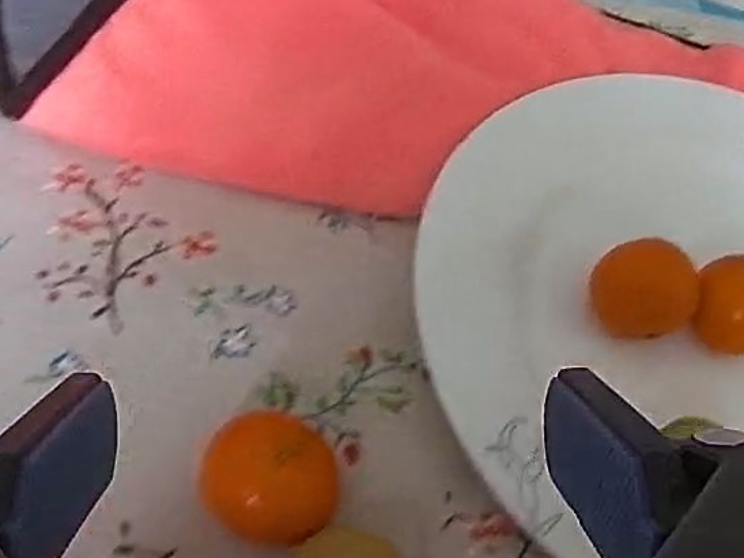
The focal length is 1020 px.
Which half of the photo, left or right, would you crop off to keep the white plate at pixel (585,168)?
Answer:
Left.
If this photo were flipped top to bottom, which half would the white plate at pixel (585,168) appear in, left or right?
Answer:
Right.
